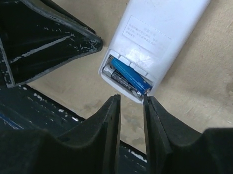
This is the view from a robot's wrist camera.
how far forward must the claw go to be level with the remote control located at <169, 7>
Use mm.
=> 53
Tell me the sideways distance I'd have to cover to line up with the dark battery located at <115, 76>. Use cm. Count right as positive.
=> -1.5
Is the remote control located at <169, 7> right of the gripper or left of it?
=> right
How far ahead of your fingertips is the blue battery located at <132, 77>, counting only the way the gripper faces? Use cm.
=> 3.1
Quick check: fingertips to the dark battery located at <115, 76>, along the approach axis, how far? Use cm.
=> 4.0
